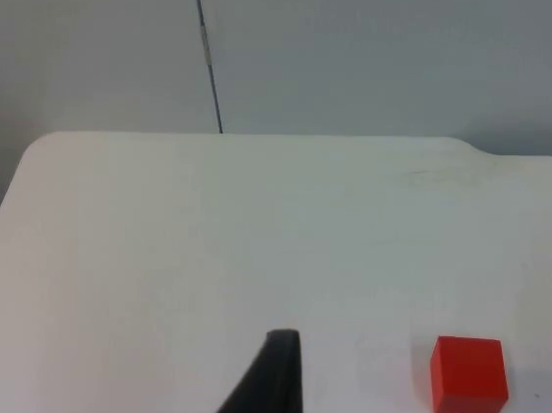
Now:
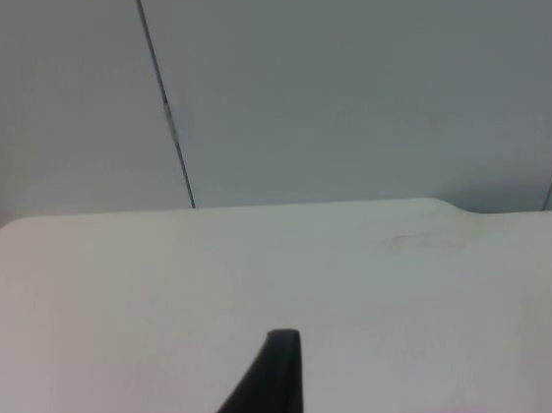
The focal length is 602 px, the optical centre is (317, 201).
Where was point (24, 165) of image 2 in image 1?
[62, 78]
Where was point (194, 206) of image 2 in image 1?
[221, 131]
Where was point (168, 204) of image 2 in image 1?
[197, 126]
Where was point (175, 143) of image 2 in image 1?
[208, 65]
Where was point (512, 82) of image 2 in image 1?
[541, 24]
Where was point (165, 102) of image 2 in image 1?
[202, 24]
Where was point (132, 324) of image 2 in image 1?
[161, 234]
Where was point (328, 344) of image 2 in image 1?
[343, 265]
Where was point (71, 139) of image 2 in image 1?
[109, 54]
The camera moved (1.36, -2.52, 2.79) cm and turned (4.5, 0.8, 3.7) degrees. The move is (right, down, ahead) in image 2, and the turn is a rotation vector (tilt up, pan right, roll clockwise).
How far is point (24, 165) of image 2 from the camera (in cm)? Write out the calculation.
In image 1: (62, 78)
Lens distortion: small
Corrected for the turn = (62, 78) rotated by (-4.5, -0.8, -3.7) degrees = (49, 143)
Parallax in x = 49 - 24 = 25 px
Pixels from centre = 49 - 317 = -268 px
Depth = (focal length * move right - pixels from centre * move ahead) / parallax = (602 * 1.36 - (-268) * 2.79) / 25 = (818.72 - (-747.72)) / 25 = 1566.44 / 25 = 62.7 cm
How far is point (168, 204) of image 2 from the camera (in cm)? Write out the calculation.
In image 1: (197, 126)
Lens distortion: small
Corrected for the turn = (197, 126) rotated by (-4.5, -0.8, -3.7) degrees = (186, 182)
Parallax in y = 182 - 204 = -22 px
Pixels from centre = 182 - 201 = -19 px
Depth = (focal length * move down - pixels from centre * move ahead) / parallax = (602 * (-2.52) - (-19) * 2.79) / (-22) = (-1517.04 - (-53.01)) / (-22) = -1464.03 / (-22) = 66.5 cm
